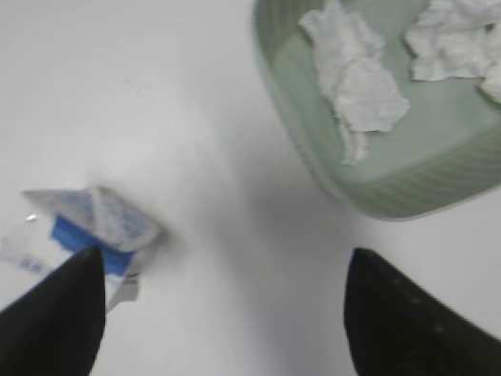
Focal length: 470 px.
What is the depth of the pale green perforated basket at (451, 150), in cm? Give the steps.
Actual size ≈ 14.4 cm
Opposite edges: (267, 82), (477, 82)
Size in pixels = 477 - 267 = 210 px
Depth = focal length * actual size / size in pixels = 470 * 14.4 / 210 = 32.2 cm
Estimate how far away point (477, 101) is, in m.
0.32
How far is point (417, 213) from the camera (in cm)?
26.0
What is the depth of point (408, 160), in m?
0.32
